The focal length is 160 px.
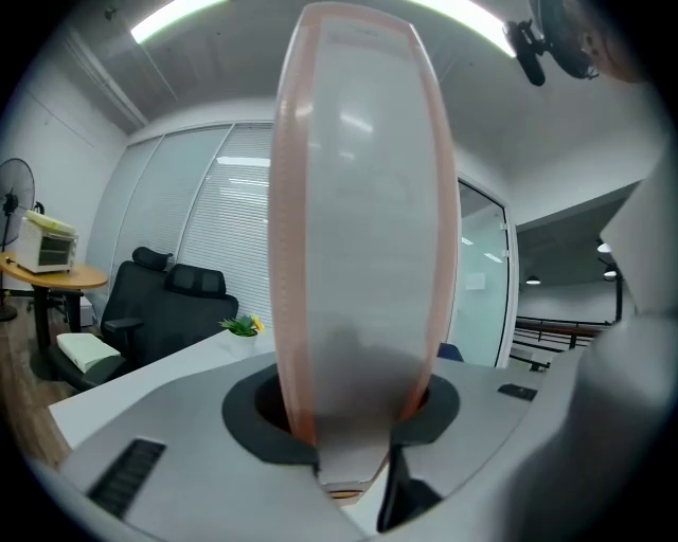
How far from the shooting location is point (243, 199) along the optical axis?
0.999 metres

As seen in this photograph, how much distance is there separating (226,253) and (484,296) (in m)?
2.642

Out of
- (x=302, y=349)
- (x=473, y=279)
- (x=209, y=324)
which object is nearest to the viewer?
(x=302, y=349)

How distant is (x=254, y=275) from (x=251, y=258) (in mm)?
114

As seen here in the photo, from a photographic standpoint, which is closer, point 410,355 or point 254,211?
point 410,355

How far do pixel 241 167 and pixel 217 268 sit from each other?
0.798 meters

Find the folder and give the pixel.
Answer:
(360, 234)

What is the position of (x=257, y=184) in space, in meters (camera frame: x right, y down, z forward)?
(-0.583, -0.612, 1.024)

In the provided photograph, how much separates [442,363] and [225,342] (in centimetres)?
79.0

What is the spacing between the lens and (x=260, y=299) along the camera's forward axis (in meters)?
0.947

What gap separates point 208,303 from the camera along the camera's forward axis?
2.517 ft

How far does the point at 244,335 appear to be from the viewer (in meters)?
0.500

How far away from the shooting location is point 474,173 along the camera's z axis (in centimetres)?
132.9

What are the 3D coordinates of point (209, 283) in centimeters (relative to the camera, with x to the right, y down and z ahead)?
(-76.5, 9.0, 80.3)

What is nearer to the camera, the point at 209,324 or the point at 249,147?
the point at 209,324

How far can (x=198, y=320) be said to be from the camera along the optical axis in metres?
0.728

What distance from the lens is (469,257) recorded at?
4.889 feet

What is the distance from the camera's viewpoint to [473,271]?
1496mm
